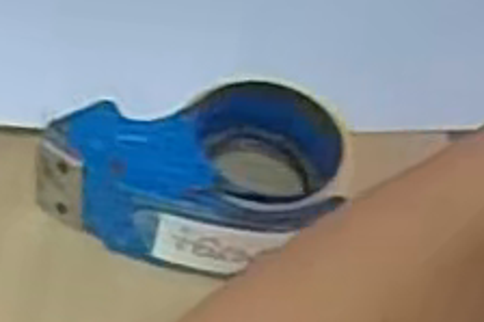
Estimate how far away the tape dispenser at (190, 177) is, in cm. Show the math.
Edge pixels: (36, 197), (346, 154)
Actual size ≈ 16.6 cm
Size in the image = sqrt((346 - 36)^2 + (197 - 154)^2) = 313 px
Focal length ≈ 1260 px
Distance from the camera = focal length * actual size / size in the image = 1260 * 16.6 / 313 = 66.8 cm
